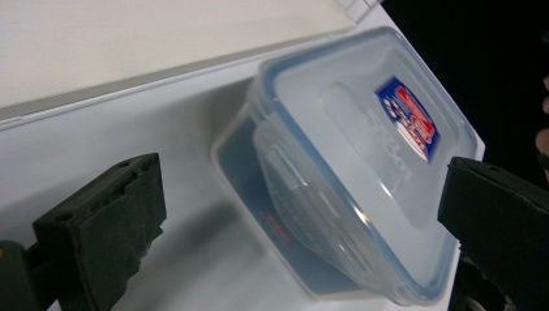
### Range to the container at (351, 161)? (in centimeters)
12.4

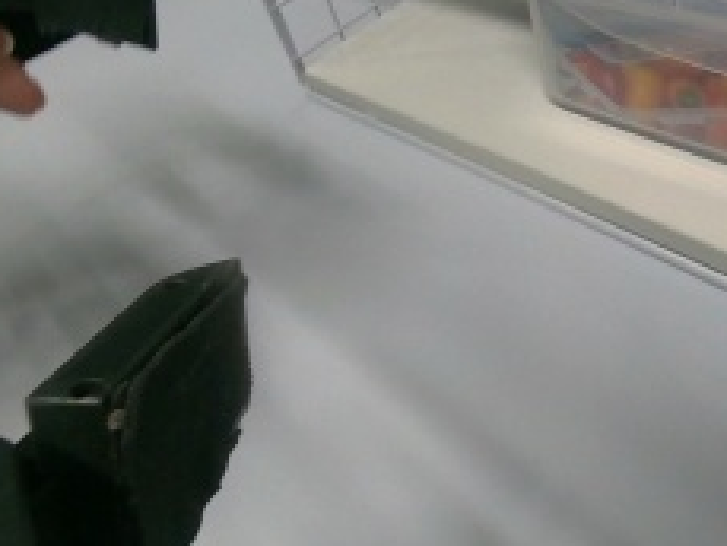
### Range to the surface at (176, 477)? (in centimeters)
7.6

